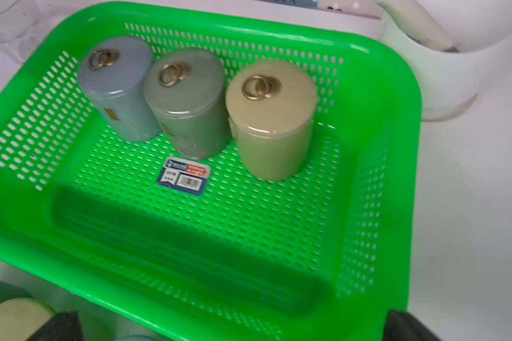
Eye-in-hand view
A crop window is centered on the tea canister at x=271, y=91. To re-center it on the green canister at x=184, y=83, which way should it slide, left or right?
left
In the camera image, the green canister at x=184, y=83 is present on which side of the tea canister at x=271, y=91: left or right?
left
